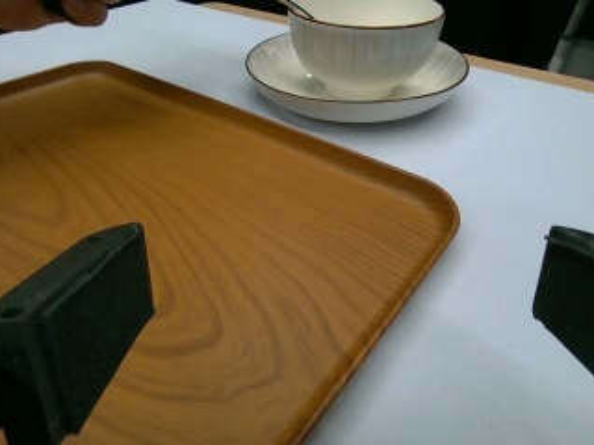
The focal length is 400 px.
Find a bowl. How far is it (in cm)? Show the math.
Position in the image: (364, 43)
Edge pixels: (294, 50), (433, 50)
Size in the image = 433 − 294 = 139 px
Physical size ≈ 12.3 cm
Depth = focal length × physical size ÷ size in the image = 400 × 12.3 ÷ 139 = 35.4 cm
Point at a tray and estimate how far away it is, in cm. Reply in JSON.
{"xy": [299, 234], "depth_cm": 25.9}
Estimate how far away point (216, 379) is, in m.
0.188
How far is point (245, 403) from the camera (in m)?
0.180
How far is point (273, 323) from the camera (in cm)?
21.1
